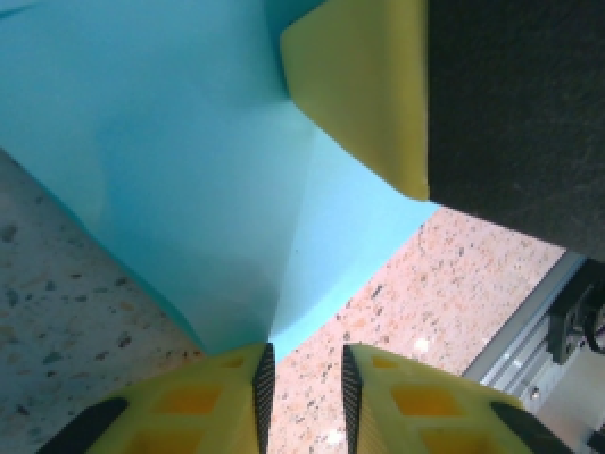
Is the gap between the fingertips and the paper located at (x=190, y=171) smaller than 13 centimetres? yes
